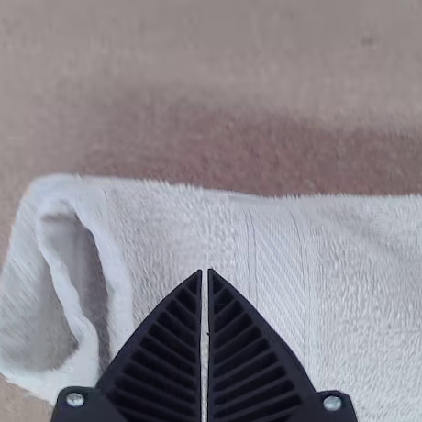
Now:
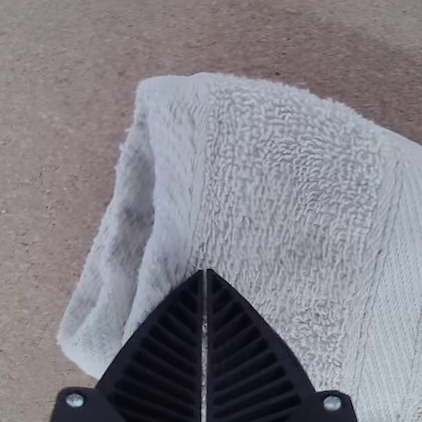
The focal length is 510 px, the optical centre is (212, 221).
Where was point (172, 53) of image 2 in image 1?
[41, 164]
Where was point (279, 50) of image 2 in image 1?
[119, 145]
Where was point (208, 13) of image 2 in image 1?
[64, 125]
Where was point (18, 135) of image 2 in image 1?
out of view
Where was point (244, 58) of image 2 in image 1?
[93, 157]
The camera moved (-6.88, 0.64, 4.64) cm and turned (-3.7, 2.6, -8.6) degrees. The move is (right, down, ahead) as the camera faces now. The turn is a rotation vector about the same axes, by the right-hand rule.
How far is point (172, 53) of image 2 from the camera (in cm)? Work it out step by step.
In image 1: (41, 164)
Lens distortion: too large to triangulate
Depth by eye ≈ 16.9 cm
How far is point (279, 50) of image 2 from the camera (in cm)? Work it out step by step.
In image 1: (119, 145)
Lens distortion: too large to triangulate
Depth by eye ≈ 17.0 cm
